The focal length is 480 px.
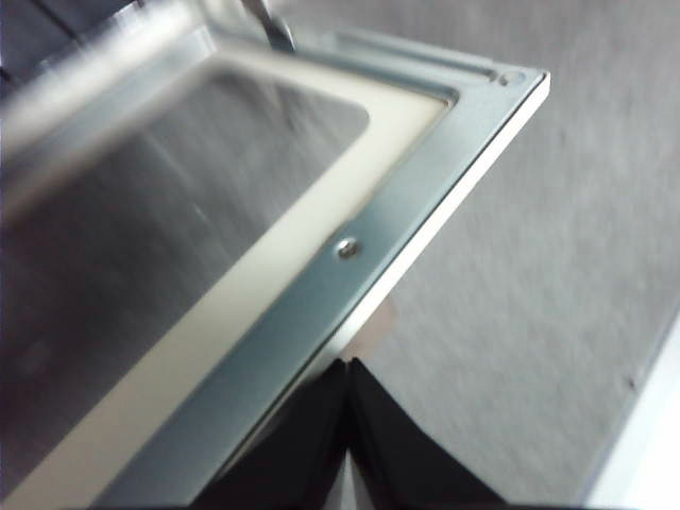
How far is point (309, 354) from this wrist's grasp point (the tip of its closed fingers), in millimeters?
15

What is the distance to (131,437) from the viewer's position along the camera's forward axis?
0.124m

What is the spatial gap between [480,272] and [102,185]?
0.211 metres

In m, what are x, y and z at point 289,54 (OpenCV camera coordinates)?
(-0.029, -0.100, 0.241)

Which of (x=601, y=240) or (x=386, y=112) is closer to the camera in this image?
(x=386, y=112)

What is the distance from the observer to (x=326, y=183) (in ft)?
0.544

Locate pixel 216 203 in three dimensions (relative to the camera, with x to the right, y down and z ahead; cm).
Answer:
(-6.9, -2.7, 25.4)

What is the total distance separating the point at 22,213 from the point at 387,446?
0.739ft

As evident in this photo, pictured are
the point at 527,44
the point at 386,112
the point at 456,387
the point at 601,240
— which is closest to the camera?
the point at 386,112

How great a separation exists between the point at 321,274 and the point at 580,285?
9.08 inches

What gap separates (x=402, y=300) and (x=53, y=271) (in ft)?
0.569

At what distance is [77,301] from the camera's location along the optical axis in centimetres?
22.5

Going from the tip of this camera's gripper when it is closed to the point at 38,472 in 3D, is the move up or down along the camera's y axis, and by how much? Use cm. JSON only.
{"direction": "down", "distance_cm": 2.9}

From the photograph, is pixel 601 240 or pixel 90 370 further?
pixel 601 240

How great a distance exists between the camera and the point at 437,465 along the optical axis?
0.073 m

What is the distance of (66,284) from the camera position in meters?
0.225

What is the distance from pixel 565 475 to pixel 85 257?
10.88 inches

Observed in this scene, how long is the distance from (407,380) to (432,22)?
23.5 cm

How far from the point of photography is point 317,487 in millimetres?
82

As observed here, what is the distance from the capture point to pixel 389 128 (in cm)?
16.9

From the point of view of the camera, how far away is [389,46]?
7.76 inches

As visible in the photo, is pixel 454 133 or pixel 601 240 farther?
pixel 601 240

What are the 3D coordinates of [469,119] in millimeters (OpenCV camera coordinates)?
(37, -41, 147)

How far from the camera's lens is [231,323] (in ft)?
0.449

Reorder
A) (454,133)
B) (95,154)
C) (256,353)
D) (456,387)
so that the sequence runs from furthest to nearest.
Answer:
(456,387) > (95,154) > (454,133) > (256,353)

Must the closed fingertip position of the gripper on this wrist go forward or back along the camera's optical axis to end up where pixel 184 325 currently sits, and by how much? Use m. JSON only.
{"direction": "forward", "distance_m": 0.024}

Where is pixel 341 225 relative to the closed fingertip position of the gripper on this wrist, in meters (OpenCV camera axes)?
(-0.003, -0.039, 0.021)
